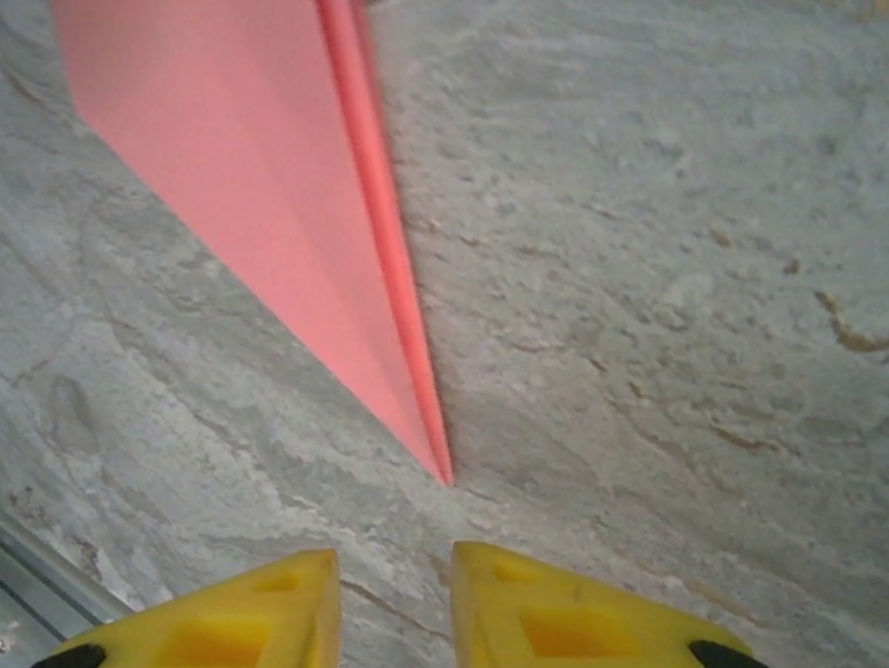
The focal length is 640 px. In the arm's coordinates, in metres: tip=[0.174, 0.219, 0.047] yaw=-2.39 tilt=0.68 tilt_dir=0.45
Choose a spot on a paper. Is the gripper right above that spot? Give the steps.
Paper: pixel (218, 70)
Going straight down, the gripper lands at: (507, 485)
Gap right in the picture ≈ -0.068 m
Gap up in the picture ≈ 0.079 m
Picture right, in the arm's axes = (cos(yaw), sin(yaw)) = (cos(-2.39), sin(-2.39)) = (-0.731, -0.683)
Picture up, in the arm's axes = (-sin(yaw), cos(yaw)) = (0.683, -0.731)
Move = gap right · picture right + gap up · picture up = -0.068 · (-0.731, -0.683) + 0.079 · (0.683, -0.731) = (0.104, -0.011) m
Target = tip + move = (0.174, 0.219) + (0.104, -0.011) = (0.278, 0.208) m
Distance to move = √(0.104² + (-0.011)²) = 0.105 m
Lined up (within 0.02 m)? 0.105 ≥ 0.02, so no
